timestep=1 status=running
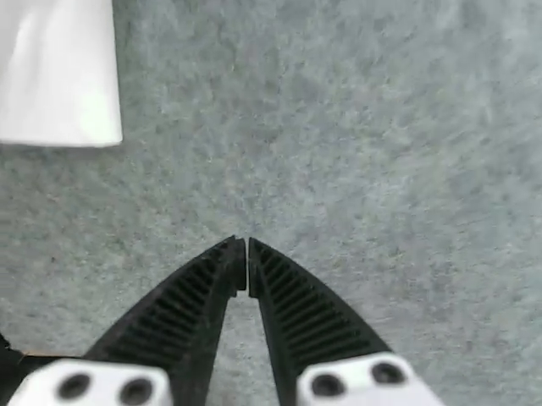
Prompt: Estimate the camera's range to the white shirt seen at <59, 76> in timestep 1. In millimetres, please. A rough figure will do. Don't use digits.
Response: One hundred fifty-five millimetres.

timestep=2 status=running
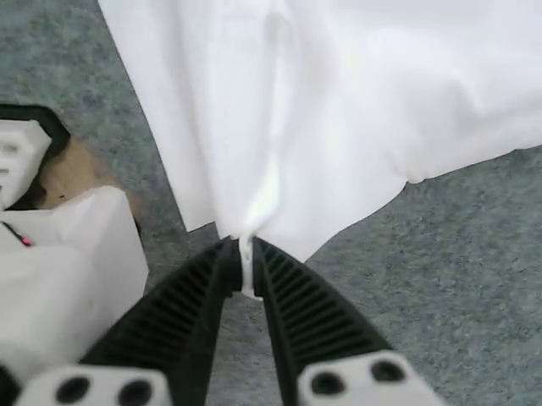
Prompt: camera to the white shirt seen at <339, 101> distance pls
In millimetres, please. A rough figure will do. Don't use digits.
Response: One hundred fifty-one millimetres.

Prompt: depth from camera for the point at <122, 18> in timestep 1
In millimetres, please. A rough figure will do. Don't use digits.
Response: One hundred forty-nine millimetres.

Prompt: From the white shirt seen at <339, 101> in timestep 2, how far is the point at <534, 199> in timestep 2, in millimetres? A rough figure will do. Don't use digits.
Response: One hundred sixteen millimetres.

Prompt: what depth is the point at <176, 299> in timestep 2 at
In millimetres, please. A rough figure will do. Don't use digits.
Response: One hundred millimetres.

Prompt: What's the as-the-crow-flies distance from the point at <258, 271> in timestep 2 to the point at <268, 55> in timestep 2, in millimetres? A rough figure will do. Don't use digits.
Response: Seventy-seven millimetres.

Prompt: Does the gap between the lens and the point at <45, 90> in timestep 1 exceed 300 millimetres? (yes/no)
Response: No.

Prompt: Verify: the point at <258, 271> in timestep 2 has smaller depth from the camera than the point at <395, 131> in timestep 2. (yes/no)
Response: Yes.

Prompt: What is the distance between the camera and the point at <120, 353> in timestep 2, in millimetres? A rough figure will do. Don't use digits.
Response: Eighty-three millimetres.

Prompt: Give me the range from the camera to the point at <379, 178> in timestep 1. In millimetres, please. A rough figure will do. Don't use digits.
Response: One hundred seventy-six millimetres.

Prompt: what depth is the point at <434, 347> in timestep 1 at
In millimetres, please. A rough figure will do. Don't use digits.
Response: Two hundred eleven millimetres.

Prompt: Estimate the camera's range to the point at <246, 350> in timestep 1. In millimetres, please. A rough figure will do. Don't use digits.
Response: Two hundred nine millimetres.

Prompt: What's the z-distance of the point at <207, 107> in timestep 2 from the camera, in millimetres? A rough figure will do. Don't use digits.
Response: One hundred forty-two millimetres.

